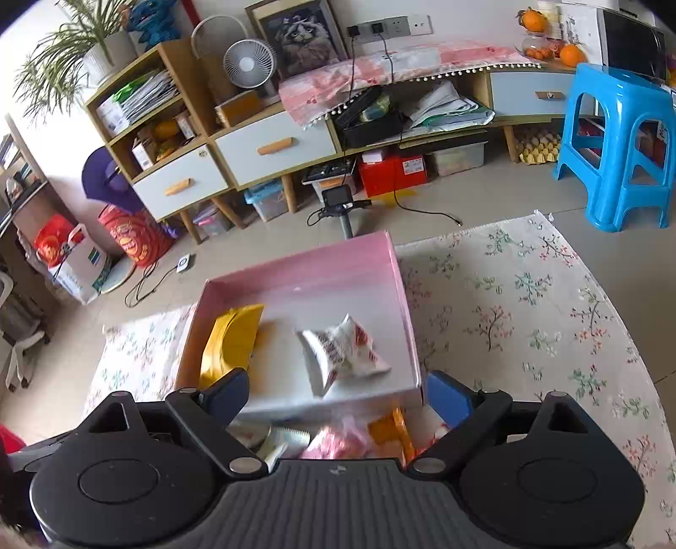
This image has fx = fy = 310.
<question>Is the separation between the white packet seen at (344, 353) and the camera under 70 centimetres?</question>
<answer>Yes.</answer>
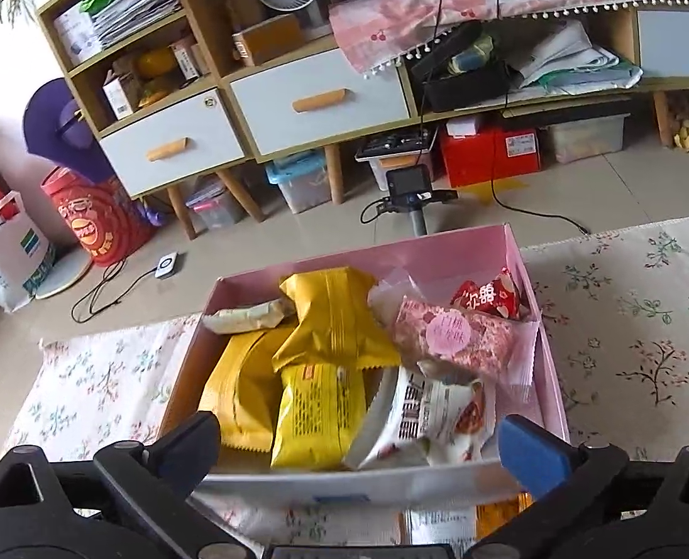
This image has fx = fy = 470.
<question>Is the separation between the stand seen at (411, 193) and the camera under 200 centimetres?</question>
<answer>Yes.</answer>
